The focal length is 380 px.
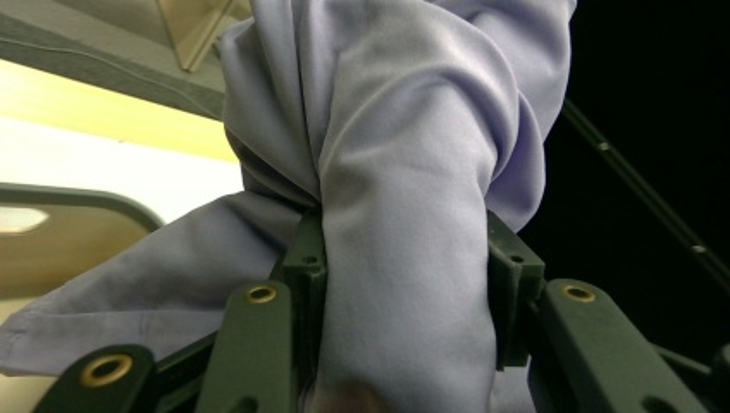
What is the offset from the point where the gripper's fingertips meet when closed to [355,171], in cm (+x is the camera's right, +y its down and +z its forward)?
(-1.2, -1.5, -3.4)

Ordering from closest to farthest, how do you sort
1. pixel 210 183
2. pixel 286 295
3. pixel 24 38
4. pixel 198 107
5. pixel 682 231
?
pixel 286 295
pixel 210 183
pixel 682 231
pixel 24 38
pixel 198 107

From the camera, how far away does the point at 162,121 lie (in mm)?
439

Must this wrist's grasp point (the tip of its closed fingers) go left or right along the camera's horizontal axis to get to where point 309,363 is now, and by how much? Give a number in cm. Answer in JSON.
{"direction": "left", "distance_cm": 2.1}

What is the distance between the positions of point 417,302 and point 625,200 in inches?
51.87

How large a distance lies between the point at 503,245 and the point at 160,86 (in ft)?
5.71

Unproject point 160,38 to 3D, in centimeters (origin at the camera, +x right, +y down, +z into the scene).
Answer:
(-93.0, -76.6, 168.8)

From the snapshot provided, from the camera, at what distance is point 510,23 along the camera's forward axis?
0.10 m

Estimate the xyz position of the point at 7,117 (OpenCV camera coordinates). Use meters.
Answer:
(-0.286, -0.071, 0.298)

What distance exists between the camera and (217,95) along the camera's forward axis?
173.4 centimetres

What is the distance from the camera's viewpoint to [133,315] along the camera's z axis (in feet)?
0.39

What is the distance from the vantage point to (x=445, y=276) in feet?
0.23

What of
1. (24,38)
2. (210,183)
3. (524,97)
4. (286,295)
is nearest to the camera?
(286,295)

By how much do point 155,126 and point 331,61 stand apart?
41.3 centimetres

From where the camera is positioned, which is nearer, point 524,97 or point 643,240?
point 524,97

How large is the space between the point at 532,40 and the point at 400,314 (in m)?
0.08

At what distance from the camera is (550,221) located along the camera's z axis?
123.5 cm

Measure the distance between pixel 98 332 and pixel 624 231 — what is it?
4.388 ft

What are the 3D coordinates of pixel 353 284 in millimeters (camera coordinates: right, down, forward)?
(-2, 15, 72)

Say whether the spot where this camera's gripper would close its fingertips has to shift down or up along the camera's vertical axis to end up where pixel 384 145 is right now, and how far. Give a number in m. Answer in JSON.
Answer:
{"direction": "up", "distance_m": 0.020}

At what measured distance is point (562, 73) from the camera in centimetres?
10.3

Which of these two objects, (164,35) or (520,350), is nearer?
(520,350)

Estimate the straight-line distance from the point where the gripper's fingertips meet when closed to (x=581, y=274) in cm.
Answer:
128.9

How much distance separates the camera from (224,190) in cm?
41.8

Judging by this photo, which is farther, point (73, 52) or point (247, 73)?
point (73, 52)

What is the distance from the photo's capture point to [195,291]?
4.58 inches

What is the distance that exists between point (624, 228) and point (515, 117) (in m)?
1.29
